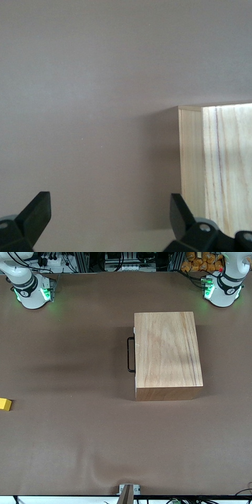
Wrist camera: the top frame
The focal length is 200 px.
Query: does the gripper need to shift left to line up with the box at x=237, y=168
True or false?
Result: false
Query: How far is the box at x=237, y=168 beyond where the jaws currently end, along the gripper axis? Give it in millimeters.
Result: Approx. 266 mm.
